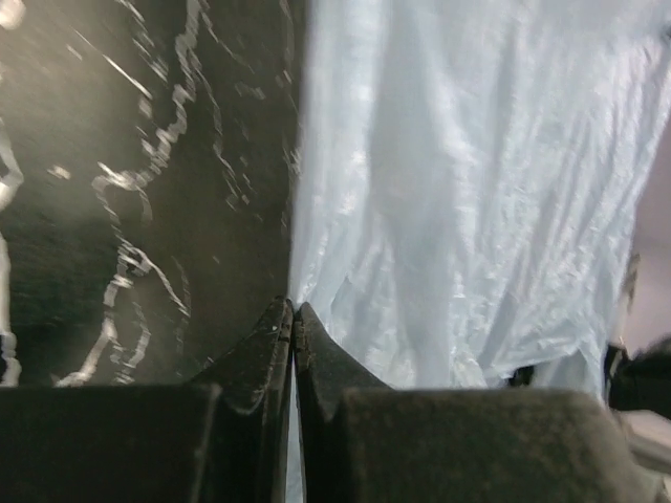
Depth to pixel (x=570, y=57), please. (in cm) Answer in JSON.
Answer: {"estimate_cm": 28}
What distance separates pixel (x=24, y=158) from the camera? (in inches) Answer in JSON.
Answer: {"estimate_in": 5}
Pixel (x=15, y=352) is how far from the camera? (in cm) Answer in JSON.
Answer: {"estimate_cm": 14}
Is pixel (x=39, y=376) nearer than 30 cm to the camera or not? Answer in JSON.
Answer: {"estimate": true}
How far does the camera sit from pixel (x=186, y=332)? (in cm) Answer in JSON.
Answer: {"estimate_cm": 19}
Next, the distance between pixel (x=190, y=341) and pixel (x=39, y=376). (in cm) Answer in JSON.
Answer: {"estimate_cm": 6}
